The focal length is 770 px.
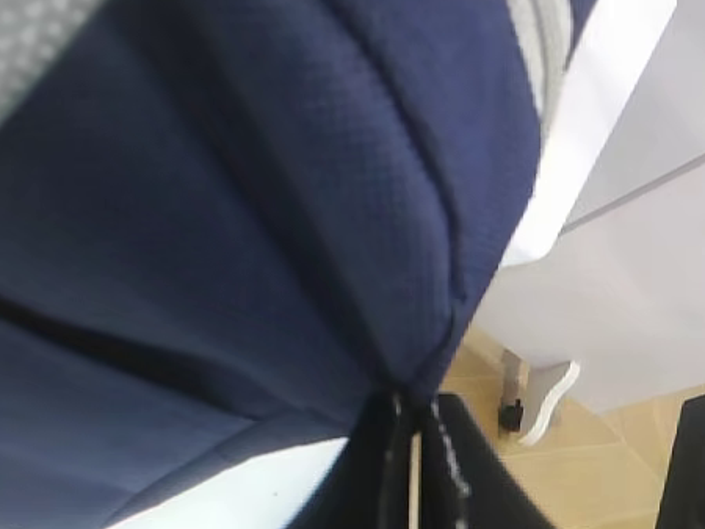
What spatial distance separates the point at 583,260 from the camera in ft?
3.852

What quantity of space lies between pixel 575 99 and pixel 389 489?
1.391ft

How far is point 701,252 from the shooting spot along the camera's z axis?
42.90 inches

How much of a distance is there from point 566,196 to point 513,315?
0.930 meters

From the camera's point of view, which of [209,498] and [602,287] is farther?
[602,287]

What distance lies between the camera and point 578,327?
1.302m

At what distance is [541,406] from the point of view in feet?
4.483

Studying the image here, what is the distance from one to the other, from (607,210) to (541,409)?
1.439 feet

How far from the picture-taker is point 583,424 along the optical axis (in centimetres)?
148.8

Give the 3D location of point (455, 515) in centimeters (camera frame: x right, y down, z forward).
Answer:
(1.1, 2.7, 8.2)

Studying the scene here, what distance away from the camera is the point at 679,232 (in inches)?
42.19

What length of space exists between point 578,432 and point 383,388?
145.5 cm

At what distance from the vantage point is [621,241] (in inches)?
44.17

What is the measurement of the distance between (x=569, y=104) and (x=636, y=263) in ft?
2.464

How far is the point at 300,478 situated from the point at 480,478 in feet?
0.671

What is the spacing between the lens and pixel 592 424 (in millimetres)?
1503

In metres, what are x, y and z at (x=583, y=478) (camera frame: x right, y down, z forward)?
(0.434, 0.401, 1.437)

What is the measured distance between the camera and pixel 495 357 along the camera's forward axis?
140.6 centimetres

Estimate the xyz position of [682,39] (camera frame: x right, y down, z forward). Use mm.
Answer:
(375, -256, 856)
